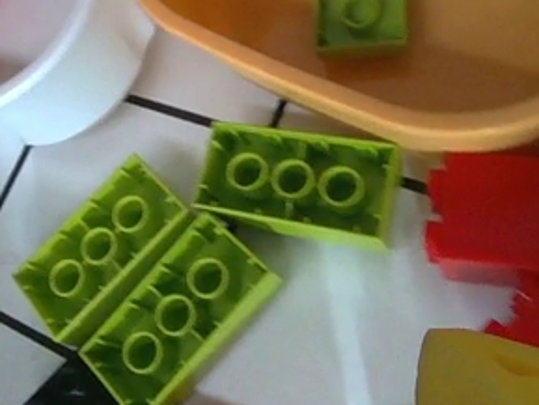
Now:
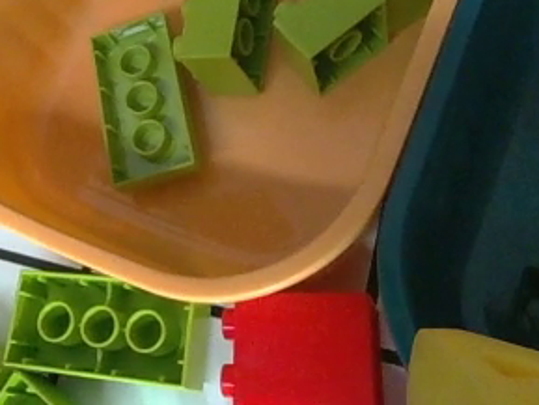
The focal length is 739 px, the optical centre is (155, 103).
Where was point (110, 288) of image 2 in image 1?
[305, 147]
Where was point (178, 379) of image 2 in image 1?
[373, 231]
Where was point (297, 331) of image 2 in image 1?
[510, 191]
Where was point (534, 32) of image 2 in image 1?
out of view
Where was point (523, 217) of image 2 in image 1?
out of view
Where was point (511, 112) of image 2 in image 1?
out of view
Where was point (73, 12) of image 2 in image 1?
out of view
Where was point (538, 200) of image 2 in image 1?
out of view
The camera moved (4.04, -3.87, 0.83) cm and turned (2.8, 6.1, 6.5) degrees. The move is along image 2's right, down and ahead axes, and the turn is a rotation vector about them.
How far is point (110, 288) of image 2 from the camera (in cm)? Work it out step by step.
Same point in image 1: (305, 147)
Lens distortion: small
Corrected for the turn = (305, 147) rotated by (-2.8, -6.1, -6.5) degrees = (231, 170)
Parallax in x = 231 - 110 = 121 px
Pixels from centre = 231 - 155 = 76 px
Depth = (focal length * move right - pixels from centre * move ahead) / parallax = (739 * 4.04 - 76 * 0.83) / 121 = (2985.56 - 63.08) / 121 = 2922.48 / 121 = 24.2 cm
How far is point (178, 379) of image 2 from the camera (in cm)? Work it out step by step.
Same point in image 1: (373, 231)
Lens distortion: small
Corrected for the turn = (373, 231) rotated by (-2.8, -6.1, -6.5) degrees = (306, 244)
Parallax in y = 244 - 379 = -135 px
Pixels from centre = 244 - 103 = 141 px
Depth = (focal length * move down - pixels from centre * move ahead) / parallax = (739 * (-3.87) - 141 * 0.83) / (-135) = (-2859.93 - 117.03) / (-135) = -2976.96 / (-135) = 22.1 cm
